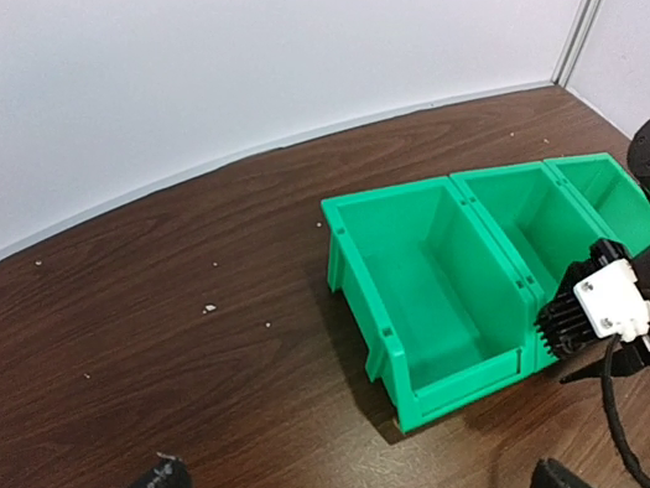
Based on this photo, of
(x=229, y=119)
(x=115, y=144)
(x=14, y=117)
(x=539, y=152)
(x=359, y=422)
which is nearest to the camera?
(x=359, y=422)

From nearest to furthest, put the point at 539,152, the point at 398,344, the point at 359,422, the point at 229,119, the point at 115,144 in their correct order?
the point at 398,344, the point at 359,422, the point at 115,144, the point at 229,119, the point at 539,152

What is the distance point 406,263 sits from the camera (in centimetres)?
38.9

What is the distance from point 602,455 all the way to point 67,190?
0.605 m

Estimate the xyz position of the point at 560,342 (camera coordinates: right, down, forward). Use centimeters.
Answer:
(13.7, 5.6, 21.2)

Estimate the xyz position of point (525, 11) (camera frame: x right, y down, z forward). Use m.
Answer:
(0.323, -0.393, 0.565)

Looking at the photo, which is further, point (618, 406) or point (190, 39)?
point (190, 39)

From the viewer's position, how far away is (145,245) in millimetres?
399

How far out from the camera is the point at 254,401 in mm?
304

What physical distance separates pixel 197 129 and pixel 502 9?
486 millimetres

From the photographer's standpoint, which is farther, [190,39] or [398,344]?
[190,39]

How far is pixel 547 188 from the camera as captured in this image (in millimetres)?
371

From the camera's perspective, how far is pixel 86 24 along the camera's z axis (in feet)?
1.020

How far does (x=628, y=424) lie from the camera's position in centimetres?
28.4

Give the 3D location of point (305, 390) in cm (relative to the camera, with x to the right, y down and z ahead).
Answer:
(-1.6, 11.4, 31.1)

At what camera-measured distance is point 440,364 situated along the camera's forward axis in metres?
0.324

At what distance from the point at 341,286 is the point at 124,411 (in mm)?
213

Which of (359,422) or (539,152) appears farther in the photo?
(539,152)

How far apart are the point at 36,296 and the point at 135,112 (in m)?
0.217

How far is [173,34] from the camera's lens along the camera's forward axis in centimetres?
36.7

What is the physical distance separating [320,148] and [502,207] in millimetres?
229

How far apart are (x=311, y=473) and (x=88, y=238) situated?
0.329 metres

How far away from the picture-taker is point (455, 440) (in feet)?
0.936
